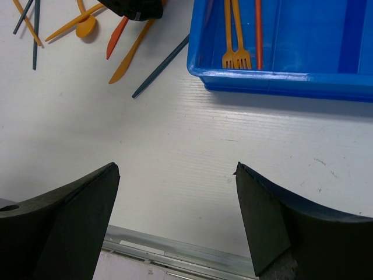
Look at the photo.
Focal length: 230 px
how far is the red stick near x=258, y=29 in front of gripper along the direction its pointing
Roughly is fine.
23 cm
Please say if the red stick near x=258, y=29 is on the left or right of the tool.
right
